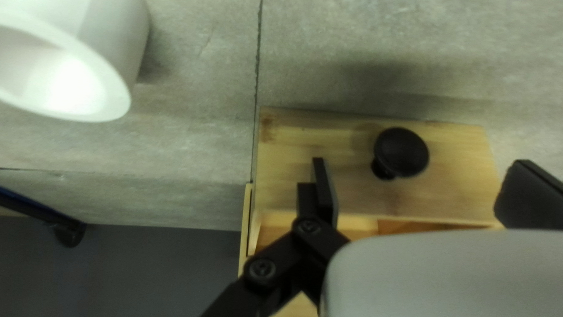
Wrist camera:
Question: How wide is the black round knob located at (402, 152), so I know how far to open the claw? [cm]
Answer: Maybe 2.9 centimeters.

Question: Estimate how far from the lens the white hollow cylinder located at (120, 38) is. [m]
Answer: It's 0.112 meters away.

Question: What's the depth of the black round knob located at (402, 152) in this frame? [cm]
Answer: About 16.1 centimeters.

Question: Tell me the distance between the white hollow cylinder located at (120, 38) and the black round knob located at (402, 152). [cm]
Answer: They're about 13.5 centimeters apart.

